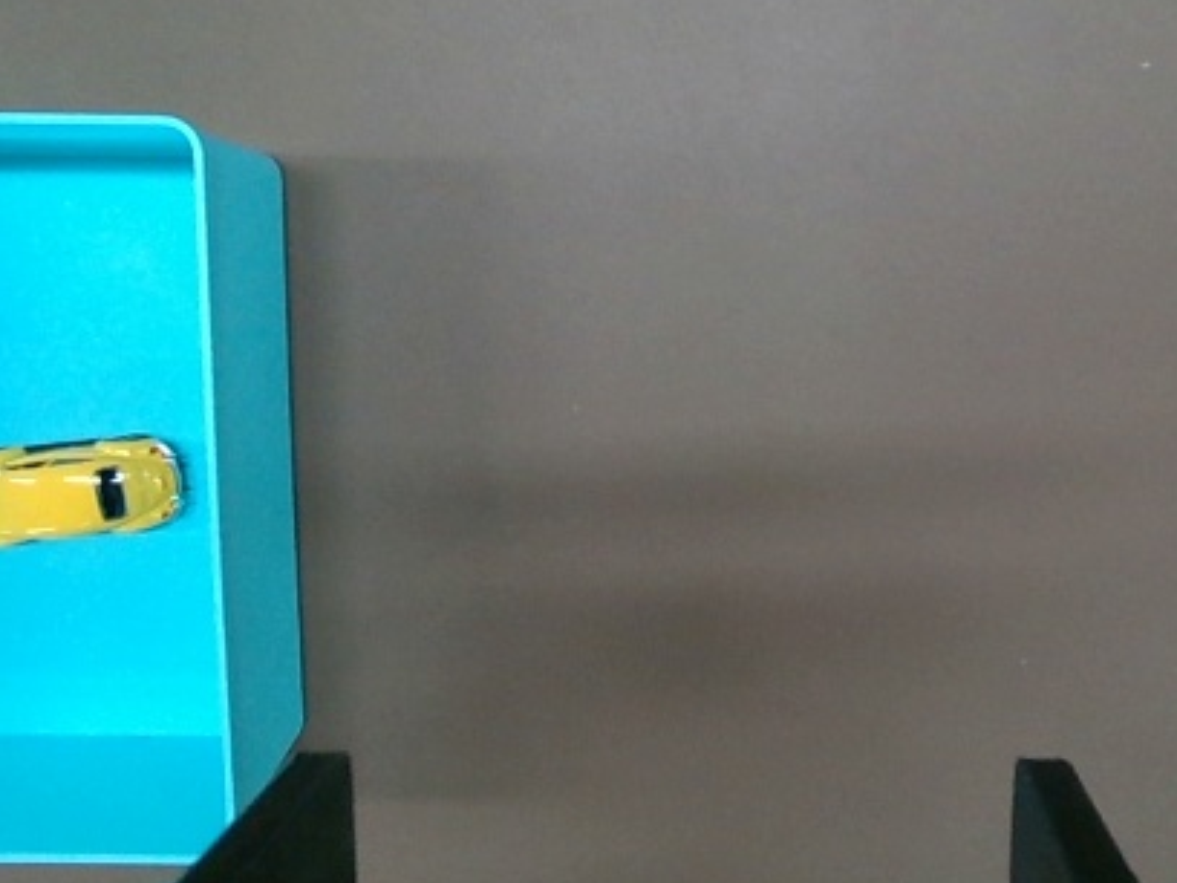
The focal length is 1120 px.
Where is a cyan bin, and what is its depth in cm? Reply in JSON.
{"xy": [47, 278], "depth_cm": 55.1}
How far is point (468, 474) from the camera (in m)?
0.569
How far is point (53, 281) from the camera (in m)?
0.552
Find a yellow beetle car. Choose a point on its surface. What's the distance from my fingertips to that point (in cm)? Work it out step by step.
Where the fingertips would meet: pixel (688, 778), depth ≈ 16.4 cm
Yellow beetle car: pixel (119, 486), depth ≈ 53.3 cm
Ahead = object depth − fingertip depth = 53.3 − 16.4 = 36.9 cm
Right of the fingertips ≈ -29.7 cm
Down from the fingertips ≈ 0.0 cm
Straight-line distance = √(ahead² + right² + down²) = √(36.9² + (-29.7)² + 0.0²) = 47.4 cm
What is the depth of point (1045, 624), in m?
0.585
